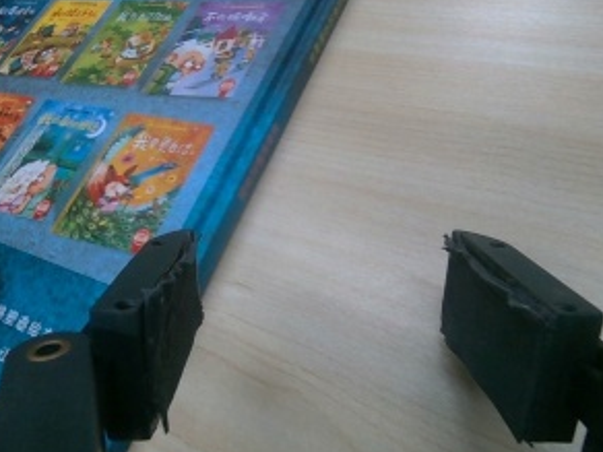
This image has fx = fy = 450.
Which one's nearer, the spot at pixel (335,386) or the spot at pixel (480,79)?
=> The spot at pixel (335,386)
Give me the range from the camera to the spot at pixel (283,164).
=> 152 mm
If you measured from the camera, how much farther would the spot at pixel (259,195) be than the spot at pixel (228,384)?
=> 26 mm
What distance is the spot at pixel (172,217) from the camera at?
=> 143 mm
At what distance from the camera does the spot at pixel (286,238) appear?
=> 139 mm
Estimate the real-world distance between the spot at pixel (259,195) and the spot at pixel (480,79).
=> 82 mm
